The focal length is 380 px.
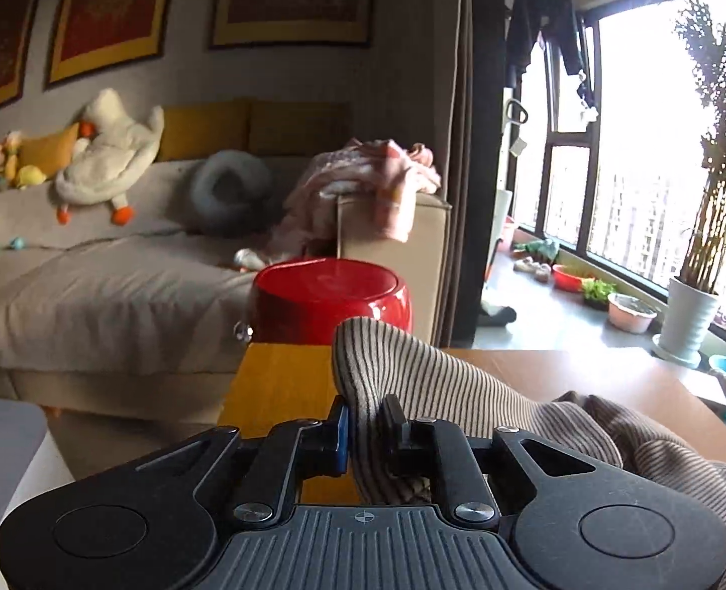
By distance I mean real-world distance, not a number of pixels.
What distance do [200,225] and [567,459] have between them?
1.32 meters

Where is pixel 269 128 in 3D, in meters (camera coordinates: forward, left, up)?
(1.370, 0.371, 0.666)

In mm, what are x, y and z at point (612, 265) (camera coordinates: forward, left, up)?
(2319, -1832, 240)

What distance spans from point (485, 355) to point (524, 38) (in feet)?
8.78

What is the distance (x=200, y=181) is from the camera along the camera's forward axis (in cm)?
117.1

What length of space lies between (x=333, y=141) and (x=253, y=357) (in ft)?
4.16

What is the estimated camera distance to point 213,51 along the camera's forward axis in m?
1.27

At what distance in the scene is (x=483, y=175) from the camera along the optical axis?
4.161 feet

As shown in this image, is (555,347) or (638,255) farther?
(638,255)

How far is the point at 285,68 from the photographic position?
52.89 inches

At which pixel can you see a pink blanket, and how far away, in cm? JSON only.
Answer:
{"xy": [367, 182], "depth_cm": 75.7}

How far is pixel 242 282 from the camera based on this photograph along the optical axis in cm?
80.5

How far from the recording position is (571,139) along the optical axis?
2708 millimetres

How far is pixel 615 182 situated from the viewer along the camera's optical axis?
228.7cm

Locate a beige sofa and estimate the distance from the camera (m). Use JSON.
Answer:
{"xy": [101, 277], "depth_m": 0.807}

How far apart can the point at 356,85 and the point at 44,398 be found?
64.10 inches

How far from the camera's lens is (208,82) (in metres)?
1.31

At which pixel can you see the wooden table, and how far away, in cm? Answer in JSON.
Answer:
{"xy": [282, 378], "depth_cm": 34.7}

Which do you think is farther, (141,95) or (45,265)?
(141,95)

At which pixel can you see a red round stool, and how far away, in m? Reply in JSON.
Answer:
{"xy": [332, 302], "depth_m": 0.467}

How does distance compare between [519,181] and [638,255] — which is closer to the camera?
[638,255]
